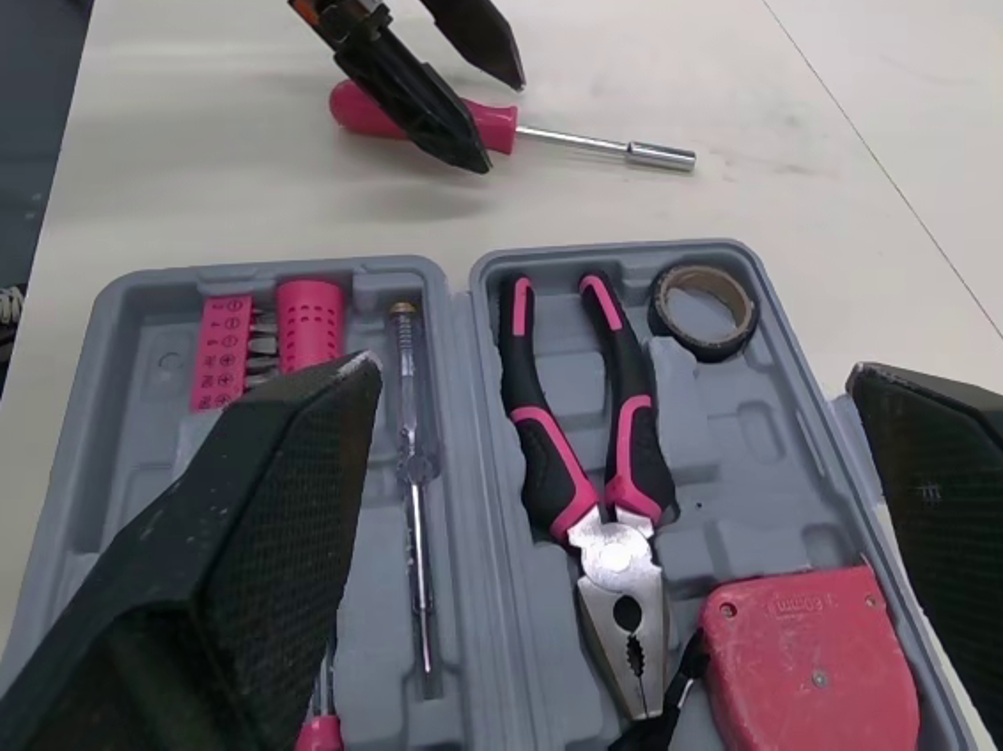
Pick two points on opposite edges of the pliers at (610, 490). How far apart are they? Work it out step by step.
Physical span ~ 4.9 cm
Edge pixels: (525, 508), (673, 478)
Span in the image = sqrt((673 - 525)**2 + (508 - 478)**2) = 151 px
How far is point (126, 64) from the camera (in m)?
0.339
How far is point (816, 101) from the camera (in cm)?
39.7
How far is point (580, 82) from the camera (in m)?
0.373
